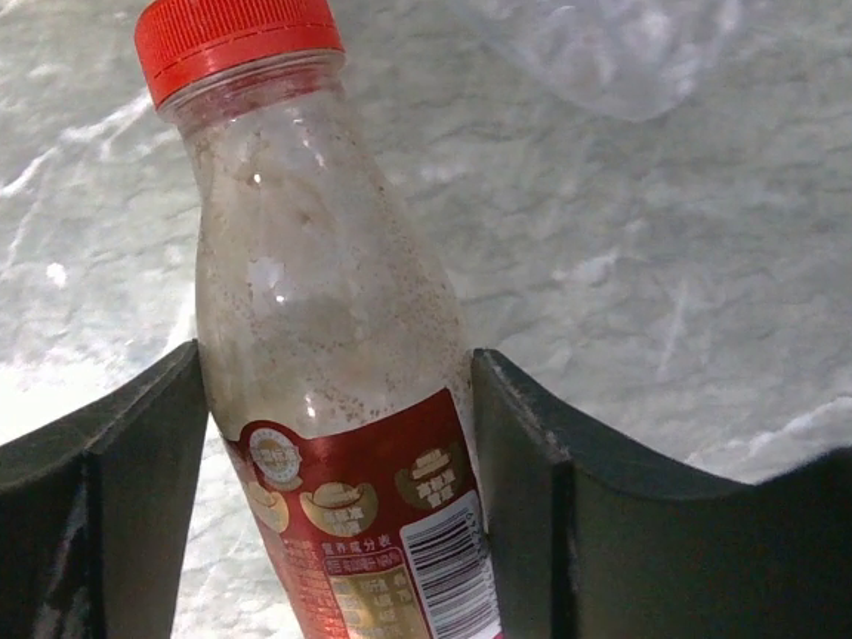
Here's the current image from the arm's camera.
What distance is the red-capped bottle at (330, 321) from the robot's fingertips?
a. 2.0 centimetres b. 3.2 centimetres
b
